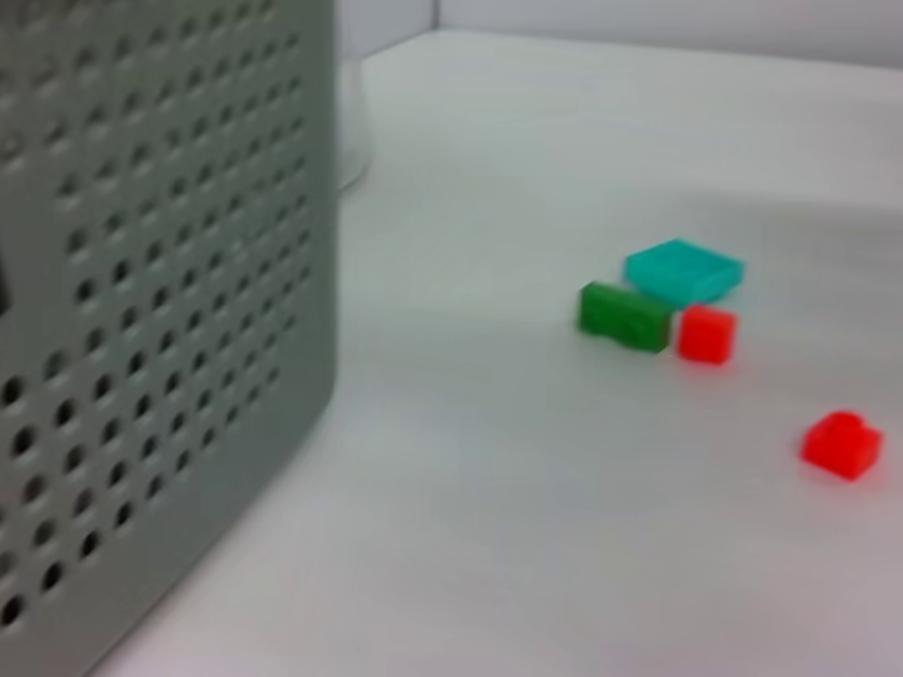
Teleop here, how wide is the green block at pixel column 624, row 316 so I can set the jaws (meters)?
0.018m

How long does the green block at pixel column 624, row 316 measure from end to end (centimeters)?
3.2cm

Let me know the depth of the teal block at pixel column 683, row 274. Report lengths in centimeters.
37.6cm

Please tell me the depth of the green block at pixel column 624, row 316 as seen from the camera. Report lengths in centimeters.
34.9cm

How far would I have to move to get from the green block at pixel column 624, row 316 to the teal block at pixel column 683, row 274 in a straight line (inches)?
1.6in

